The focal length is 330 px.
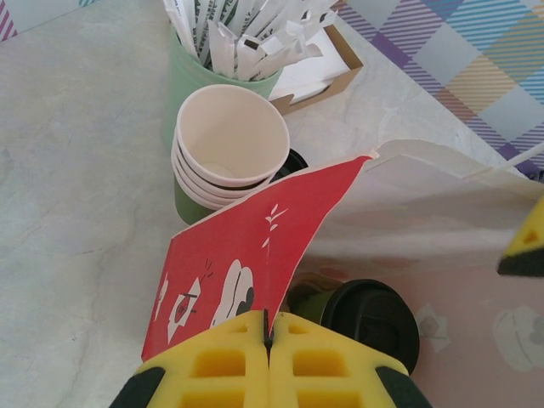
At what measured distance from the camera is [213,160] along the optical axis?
35.3 cm

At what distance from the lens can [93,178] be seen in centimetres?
36.3

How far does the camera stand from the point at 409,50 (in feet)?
2.19

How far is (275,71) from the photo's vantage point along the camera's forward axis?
11.34 inches

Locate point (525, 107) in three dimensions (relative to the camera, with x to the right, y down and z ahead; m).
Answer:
(0.485, -0.183, 0.619)

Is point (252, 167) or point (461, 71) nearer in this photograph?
point (252, 167)

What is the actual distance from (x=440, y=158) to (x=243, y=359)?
0.11 m

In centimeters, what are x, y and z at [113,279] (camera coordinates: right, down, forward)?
(-15.3, 7.4, 33.1)

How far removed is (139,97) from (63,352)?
0.971 feet

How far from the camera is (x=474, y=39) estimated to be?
594 millimetres

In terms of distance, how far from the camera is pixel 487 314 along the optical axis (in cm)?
22.5

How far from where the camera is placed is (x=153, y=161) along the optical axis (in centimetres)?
39.3

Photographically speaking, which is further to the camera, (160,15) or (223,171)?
(160,15)

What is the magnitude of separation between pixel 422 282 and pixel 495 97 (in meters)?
0.55

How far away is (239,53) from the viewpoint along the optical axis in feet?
0.80

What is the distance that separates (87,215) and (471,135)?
648 millimetres

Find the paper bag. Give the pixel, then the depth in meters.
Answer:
(246,263), 0.131 meters

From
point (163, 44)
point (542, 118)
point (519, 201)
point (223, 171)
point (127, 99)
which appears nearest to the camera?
point (519, 201)
